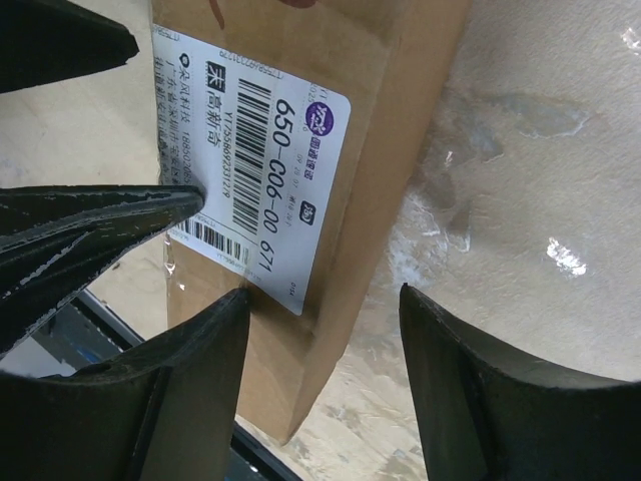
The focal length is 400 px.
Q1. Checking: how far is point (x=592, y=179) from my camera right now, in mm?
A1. 138

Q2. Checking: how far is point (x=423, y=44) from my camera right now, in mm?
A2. 97

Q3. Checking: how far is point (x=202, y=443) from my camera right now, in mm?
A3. 91

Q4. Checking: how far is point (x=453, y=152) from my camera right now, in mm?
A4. 155

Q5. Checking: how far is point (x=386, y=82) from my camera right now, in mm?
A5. 87

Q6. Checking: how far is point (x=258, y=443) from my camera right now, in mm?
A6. 345

